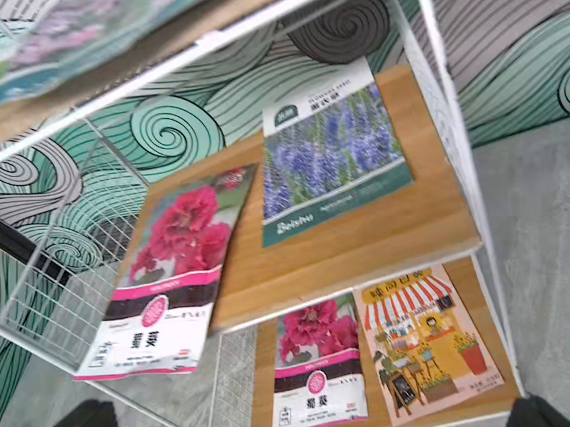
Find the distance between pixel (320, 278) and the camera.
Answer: 24.7 centimetres
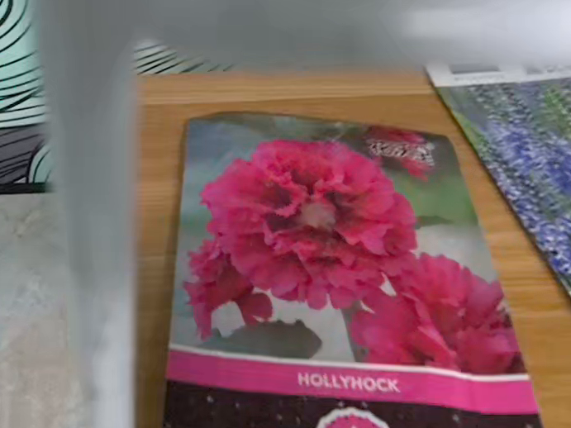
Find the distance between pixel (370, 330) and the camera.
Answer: 19.2 centimetres
